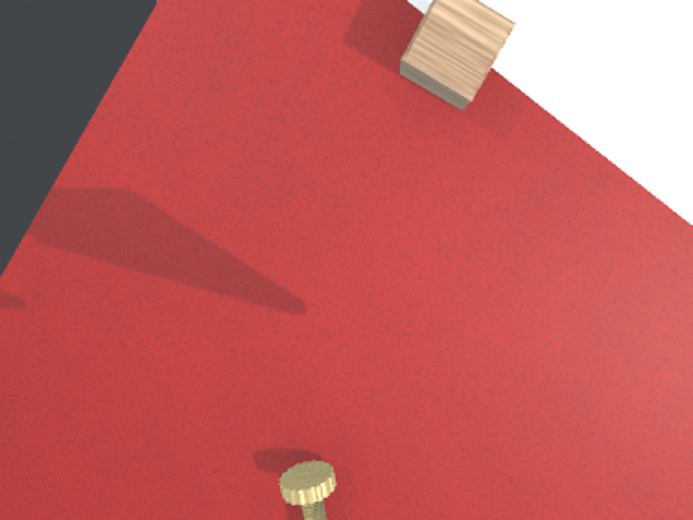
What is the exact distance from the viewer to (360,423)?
0.767 feet

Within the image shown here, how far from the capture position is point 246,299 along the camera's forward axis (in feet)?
0.753

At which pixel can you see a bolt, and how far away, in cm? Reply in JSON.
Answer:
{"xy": [308, 493], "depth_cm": 21.5}

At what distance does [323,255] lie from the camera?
22.4 centimetres

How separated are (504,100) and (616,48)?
4.6 centimetres

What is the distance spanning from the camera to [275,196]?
222mm

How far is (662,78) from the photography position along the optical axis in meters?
0.204

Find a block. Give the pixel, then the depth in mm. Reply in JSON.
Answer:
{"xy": [456, 45], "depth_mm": 181}

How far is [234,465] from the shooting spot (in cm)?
24.2

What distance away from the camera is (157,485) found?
247 mm

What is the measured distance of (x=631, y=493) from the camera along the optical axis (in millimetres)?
228

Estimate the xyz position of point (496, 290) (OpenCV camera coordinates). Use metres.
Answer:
(0.063, 0.013, 0.220)

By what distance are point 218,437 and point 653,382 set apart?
0.194 metres

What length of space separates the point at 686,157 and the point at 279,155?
6.37 inches

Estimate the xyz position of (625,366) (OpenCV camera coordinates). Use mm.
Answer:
(119, 45, 220)
